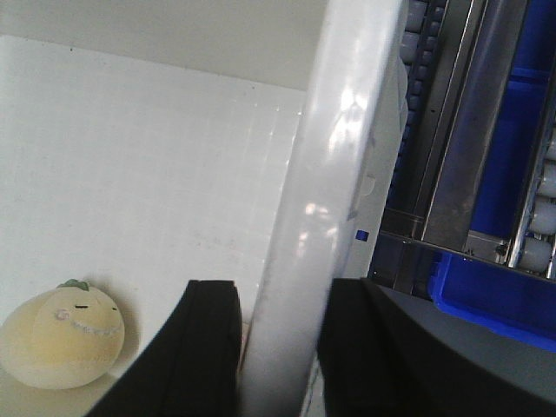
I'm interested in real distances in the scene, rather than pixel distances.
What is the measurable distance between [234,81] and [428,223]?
211 mm

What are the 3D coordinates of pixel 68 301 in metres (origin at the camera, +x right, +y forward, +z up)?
(-0.149, 0.308, -0.076)

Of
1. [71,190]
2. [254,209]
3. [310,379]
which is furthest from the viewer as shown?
[71,190]

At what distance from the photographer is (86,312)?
1.009 feet

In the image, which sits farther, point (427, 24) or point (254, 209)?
point (427, 24)

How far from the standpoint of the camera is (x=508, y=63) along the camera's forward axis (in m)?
0.39

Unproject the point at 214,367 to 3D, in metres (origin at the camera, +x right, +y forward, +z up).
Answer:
(-0.011, 0.078, -0.031)

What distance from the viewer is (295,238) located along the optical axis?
0.10 meters

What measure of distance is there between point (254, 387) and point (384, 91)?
0.07 m

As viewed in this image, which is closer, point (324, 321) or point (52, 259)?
point (324, 321)

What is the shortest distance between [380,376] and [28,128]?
399 millimetres

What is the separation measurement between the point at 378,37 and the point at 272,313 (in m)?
0.07

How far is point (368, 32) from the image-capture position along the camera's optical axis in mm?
96

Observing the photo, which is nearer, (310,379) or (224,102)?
(310,379)

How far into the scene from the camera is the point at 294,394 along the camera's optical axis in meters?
0.09

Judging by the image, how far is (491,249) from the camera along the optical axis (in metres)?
0.41

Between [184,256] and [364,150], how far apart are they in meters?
0.27

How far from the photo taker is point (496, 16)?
400mm

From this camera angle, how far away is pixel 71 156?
0.37m

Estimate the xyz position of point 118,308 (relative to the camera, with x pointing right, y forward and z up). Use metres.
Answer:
(-0.127, 0.346, -0.092)

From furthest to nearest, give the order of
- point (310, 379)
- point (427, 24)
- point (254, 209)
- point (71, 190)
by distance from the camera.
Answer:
1. point (427, 24)
2. point (71, 190)
3. point (254, 209)
4. point (310, 379)

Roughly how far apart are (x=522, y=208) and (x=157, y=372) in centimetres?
41.2

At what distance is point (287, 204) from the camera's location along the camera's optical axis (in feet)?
0.32
